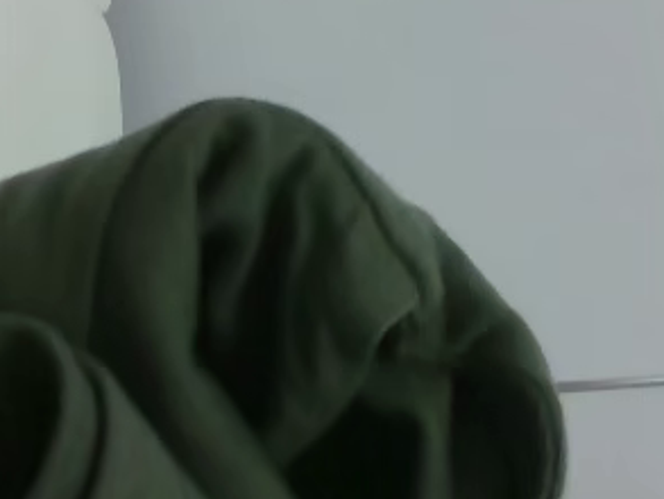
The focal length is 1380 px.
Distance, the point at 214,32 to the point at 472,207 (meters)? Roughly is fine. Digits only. 0.16
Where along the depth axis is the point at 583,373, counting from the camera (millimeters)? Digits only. 668
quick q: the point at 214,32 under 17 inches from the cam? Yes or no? No
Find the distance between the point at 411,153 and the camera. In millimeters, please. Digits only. 696
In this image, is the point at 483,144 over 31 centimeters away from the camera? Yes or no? Yes
